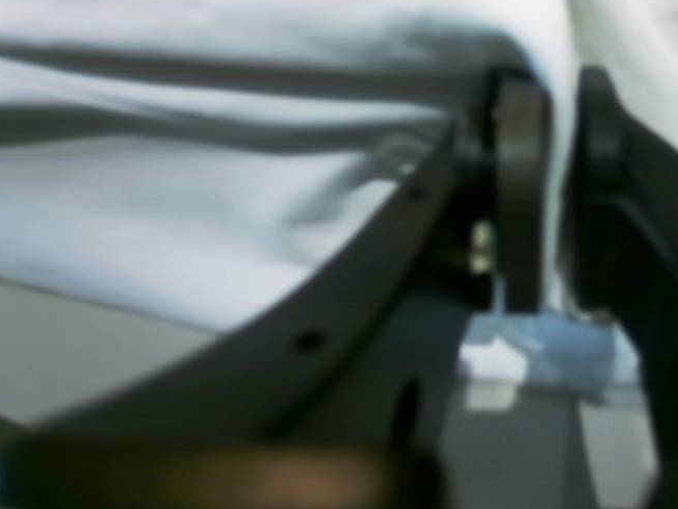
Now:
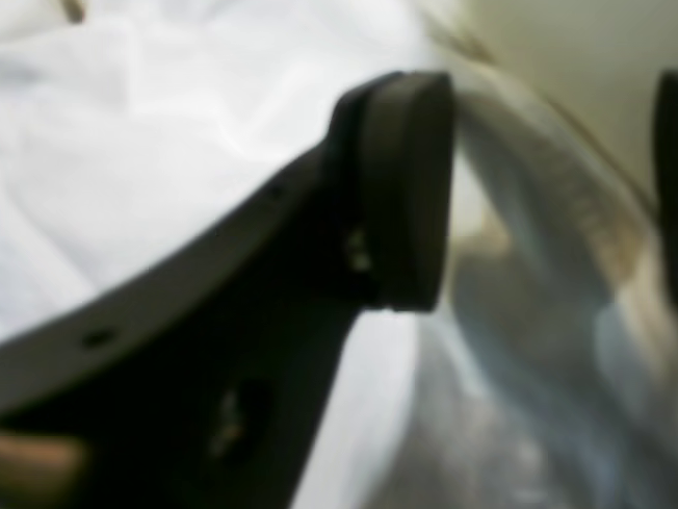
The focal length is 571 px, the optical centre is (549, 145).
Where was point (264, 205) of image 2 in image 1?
on the gripper
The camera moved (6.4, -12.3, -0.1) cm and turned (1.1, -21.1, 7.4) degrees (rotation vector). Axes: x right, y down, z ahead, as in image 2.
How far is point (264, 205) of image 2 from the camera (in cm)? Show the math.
In image 1: it moves with the camera, so can't triangulate
Estimated depth ≈ 7.7 cm
